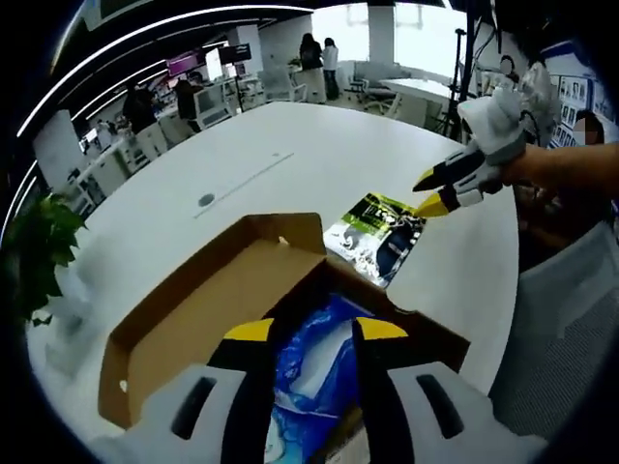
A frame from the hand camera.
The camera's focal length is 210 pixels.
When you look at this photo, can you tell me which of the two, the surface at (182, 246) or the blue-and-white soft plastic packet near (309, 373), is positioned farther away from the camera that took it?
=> The surface at (182, 246)
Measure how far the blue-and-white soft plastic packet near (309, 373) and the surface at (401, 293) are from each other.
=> 15.8 centimeters
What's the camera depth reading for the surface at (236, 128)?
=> 71.1 centimeters
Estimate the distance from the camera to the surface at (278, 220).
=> 22.5 centimeters
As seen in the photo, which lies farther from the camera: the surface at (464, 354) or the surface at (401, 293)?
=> The surface at (401, 293)
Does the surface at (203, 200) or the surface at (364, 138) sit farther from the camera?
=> The surface at (364, 138)
